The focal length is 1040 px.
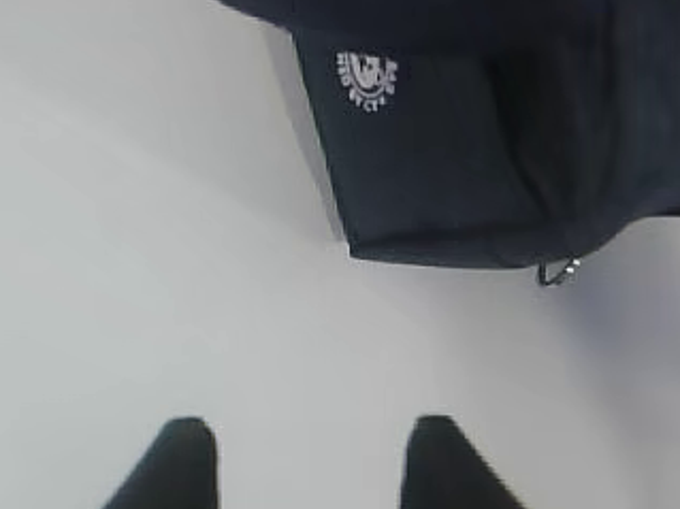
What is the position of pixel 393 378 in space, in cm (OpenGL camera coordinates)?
(2.0, -4.7, -40.2)

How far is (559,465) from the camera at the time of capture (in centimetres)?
41.8

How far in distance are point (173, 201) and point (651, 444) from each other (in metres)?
0.214

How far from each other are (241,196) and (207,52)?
0.055 meters

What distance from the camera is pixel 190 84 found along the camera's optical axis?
0.382 metres

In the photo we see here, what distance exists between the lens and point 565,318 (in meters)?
0.419

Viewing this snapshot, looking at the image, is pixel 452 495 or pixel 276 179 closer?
pixel 452 495

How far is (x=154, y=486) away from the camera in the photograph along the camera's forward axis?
10.0 cm

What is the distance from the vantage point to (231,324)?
386 mm

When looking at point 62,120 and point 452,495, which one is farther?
point 62,120

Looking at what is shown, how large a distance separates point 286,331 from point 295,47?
0.107m

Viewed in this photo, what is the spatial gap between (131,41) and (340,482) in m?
0.181

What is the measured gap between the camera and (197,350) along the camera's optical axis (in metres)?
0.383

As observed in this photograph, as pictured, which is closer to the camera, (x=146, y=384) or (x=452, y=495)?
(x=452, y=495)

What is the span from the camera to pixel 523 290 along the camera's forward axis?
1.360 feet

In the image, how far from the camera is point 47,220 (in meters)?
0.370

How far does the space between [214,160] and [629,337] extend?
0.181m

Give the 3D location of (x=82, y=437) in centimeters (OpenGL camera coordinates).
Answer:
(-9.2, -6.5, -37.3)

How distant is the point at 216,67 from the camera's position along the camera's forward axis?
384 mm

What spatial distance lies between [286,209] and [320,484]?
0.341 feet

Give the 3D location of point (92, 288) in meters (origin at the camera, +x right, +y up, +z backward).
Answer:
(-0.089, -0.012, -0.374)
